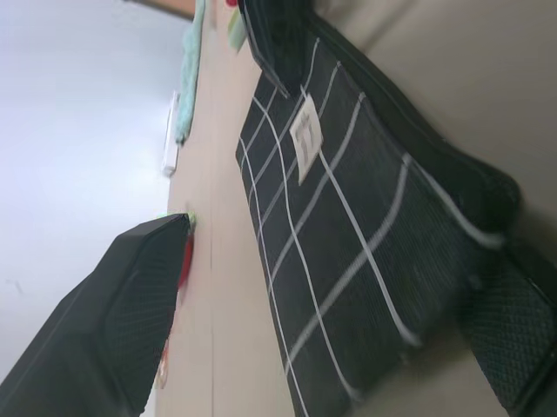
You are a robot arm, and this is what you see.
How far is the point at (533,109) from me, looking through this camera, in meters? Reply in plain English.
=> The depth at the point at (533,109) is 0.078 metres.
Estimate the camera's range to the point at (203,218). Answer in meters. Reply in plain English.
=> From the viewpoint of this photo, the point at (203,218) is 0.415 metres away.
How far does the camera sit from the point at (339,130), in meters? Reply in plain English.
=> Relative to the camera, the point at (339,130) sits at a depth of 0.127 metres.
